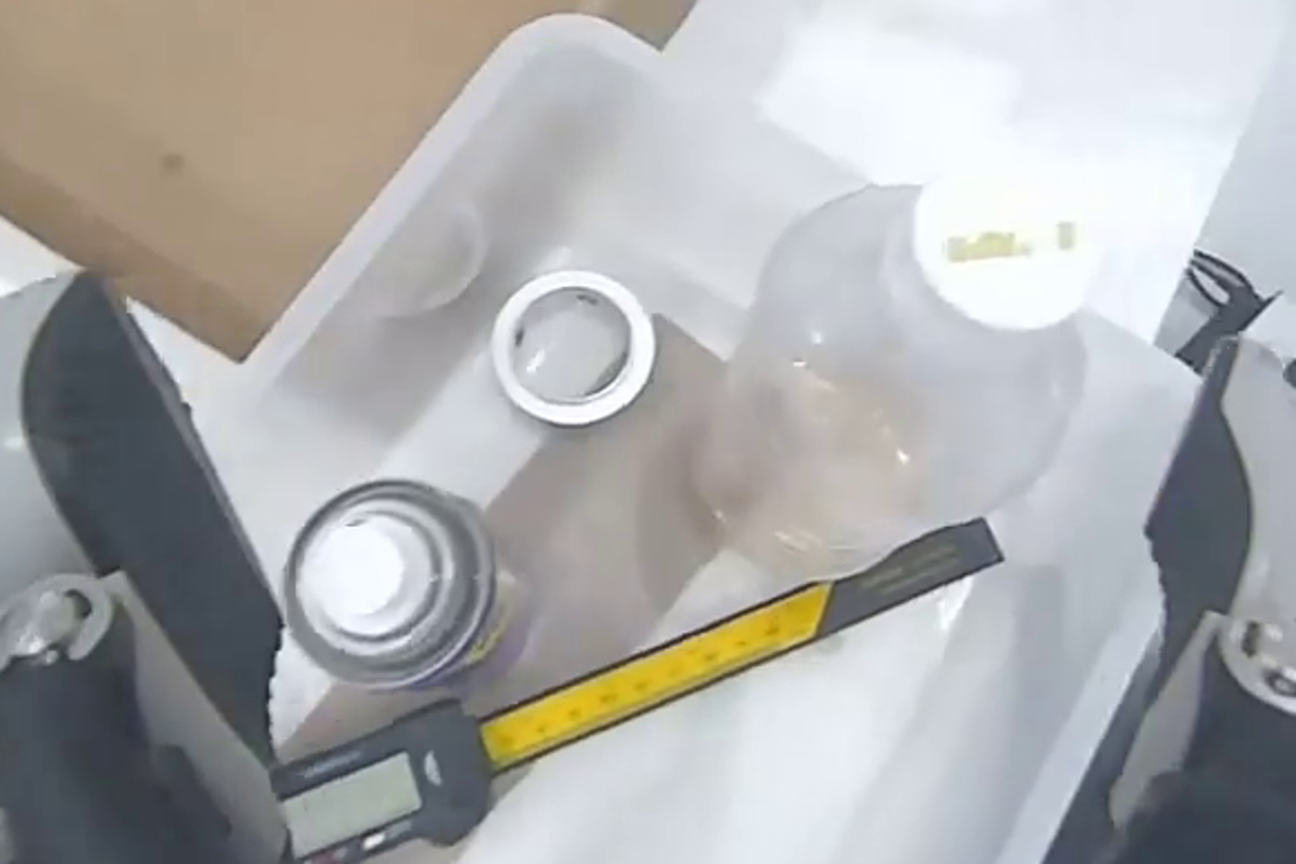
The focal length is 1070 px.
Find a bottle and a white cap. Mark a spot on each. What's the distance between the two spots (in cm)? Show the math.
Bottle: at (908, 360), depth ≈ 16.9 cm
White cap: at (1008, 254), depth ≈ 15.4 cm
Gap in the image plane ≈ 2.0 cm
Depth gap = 16.9 - 15.4 = 1.5 cm
Straight-line distance = √(gap in the image plane² + depth gap²) = √(2.0² + 1.5²) = 2.5 cm
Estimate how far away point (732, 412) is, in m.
0.25
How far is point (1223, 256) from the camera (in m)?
1.11
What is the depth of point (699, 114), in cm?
26.5
